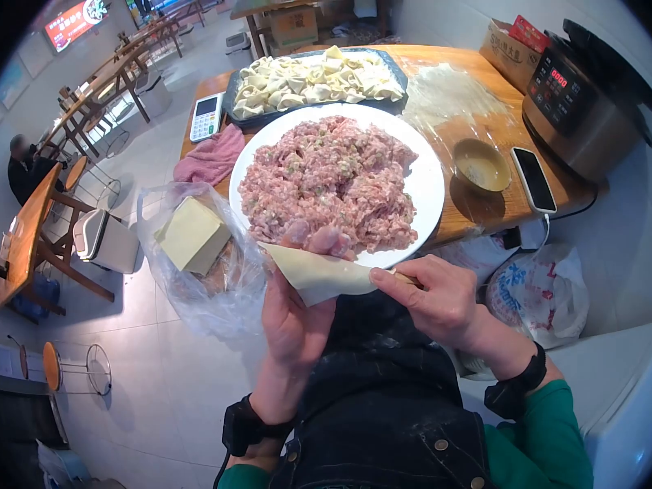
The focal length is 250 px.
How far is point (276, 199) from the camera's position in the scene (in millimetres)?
334

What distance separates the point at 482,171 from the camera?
380mm

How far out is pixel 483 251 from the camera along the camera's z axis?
78.5 cm

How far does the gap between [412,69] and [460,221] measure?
1.646 feet

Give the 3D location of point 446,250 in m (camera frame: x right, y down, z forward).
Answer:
(0.448, 0.020, 0.856)

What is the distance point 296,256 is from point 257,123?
1.323ft

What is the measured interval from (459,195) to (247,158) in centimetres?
38.4

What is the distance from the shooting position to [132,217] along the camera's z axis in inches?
55.95

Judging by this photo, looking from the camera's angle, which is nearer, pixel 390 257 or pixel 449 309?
pixel 449 309

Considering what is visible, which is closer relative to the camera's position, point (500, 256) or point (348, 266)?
point (348, 266)

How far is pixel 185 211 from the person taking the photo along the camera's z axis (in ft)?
1.186

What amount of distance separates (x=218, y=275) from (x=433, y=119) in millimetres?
533

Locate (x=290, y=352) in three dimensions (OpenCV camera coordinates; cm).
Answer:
(-3.4, 10.1, 21.8)

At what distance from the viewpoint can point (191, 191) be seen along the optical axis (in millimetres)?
379

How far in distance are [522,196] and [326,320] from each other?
476mm

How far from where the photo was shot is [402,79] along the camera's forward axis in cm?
47.9

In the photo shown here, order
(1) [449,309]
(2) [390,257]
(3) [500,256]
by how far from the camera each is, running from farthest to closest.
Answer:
(3) [500,256]
(2) [390,257]
(1) [449,309]

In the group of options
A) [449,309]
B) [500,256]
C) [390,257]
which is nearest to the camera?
[449,309]

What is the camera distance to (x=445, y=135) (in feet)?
1.480

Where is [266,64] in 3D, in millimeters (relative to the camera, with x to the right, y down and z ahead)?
(-163, -476, 523)

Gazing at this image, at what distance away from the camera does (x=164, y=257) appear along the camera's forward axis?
36.6cm

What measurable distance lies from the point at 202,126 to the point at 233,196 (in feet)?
0.829

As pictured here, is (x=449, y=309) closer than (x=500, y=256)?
Yes
